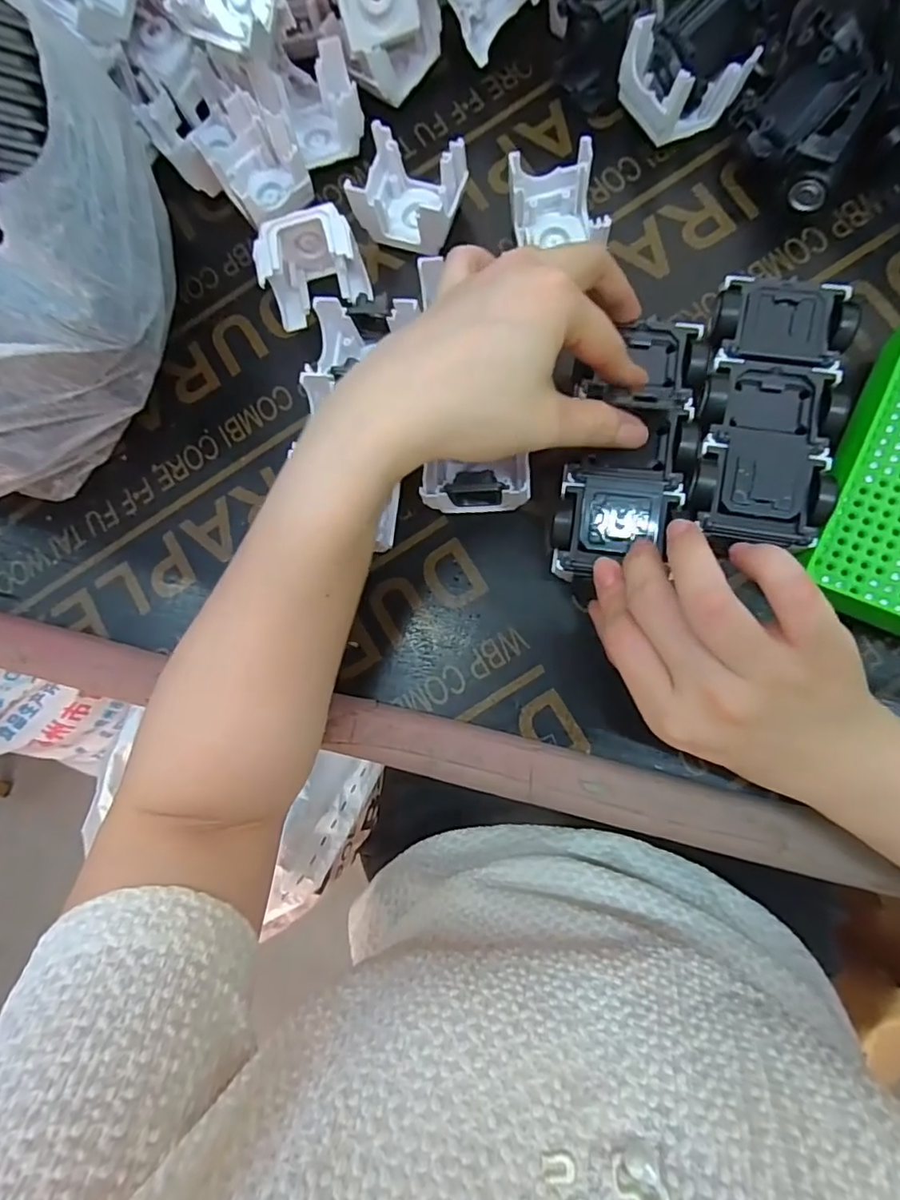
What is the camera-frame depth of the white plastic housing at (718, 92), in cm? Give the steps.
Edges: (622, 56), (740, 92)
Actual size across the view ≈ 6.8 cm
Size in pixels = sqrt((740 - 622)^2 + (92 - 56)^2) = 123 px
Focal length ≈ 570 px
Depth = focal length * actual size / size in pixels = 570 * 6.8 / 123 = 31.5 cm
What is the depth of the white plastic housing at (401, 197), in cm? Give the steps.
Edges: (457, 139), (426, 256)
Actual size across the view ≈ 6.9 cm
Size in pixels = sqrt((457 - 426)^2 + (256 - 139)^2) = 121 px
Depth = focal length * actual size / size in pixels = 570 * 6.9 / 121 = 32.5 cm
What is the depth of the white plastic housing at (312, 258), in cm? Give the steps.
Edges: (265, 223), (305, 328)
Actual size across the view ≈ 6.4 cm
Size in pixels = sqrt((305 - 265)^2 + (328 - 223)^2) = 112 px
Depth = focal length * actual size / size in pixels = 570 * 6.4 / 112 = 32.6 cm
